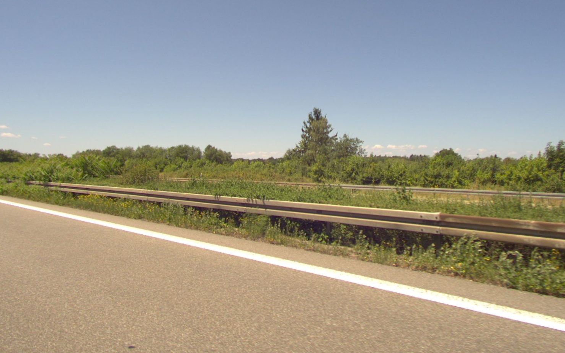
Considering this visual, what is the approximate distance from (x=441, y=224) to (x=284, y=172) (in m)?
39.0

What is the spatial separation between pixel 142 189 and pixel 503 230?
9.75 meters

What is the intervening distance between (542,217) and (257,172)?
4034 cm

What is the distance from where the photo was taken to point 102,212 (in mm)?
11344

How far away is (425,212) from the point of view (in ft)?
18.5

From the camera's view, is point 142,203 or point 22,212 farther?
point 22,212

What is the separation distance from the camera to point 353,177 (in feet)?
122

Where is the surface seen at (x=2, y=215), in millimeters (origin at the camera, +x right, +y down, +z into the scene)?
(-8357, 1125, 11322)

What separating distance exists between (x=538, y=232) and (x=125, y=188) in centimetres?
1033

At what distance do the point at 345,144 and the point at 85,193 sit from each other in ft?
131

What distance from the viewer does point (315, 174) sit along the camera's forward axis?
40.1 meters

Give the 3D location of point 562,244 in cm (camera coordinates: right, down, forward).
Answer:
(336, 79, 468)

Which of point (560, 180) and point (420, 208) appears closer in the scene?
point (420, 208)

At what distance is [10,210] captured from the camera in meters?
12.4

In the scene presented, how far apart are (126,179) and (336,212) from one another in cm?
993

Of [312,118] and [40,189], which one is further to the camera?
[312,118]

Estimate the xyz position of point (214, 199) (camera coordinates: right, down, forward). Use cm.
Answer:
(-154, 50, 869)

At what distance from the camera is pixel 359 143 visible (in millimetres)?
52140

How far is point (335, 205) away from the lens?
7.00 meters

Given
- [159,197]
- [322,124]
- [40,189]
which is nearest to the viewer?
[159,197]

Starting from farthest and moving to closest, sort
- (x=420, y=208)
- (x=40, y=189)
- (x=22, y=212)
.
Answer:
(x=40, y=189)
(x=22, y=212)
(x=420, y=208)

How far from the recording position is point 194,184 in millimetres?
11460

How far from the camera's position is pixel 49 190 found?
15332 millimetres
